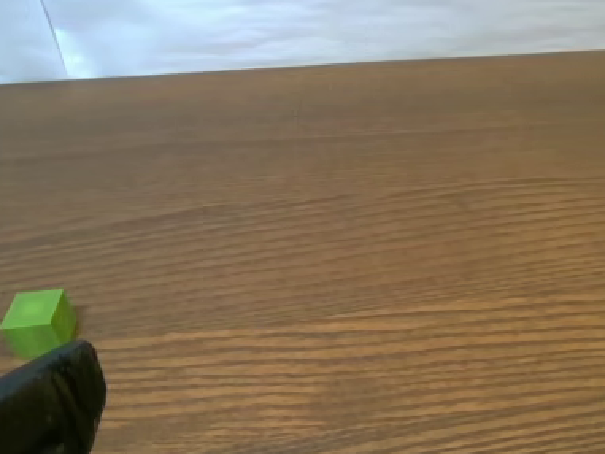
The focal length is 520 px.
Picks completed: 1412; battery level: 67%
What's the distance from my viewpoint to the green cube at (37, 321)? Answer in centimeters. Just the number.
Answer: 30.4
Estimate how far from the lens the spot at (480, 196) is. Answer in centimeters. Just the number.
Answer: 39.5
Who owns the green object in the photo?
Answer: I can't tell from the photo who owns the green object.
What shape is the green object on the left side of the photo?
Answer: The green object is shaped like a cube.
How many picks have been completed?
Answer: 1412 picks have been completed.
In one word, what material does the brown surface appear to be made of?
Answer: Wood
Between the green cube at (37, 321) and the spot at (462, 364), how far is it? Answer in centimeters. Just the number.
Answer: 23.7
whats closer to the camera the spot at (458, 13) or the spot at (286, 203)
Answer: spot at (286, 203)
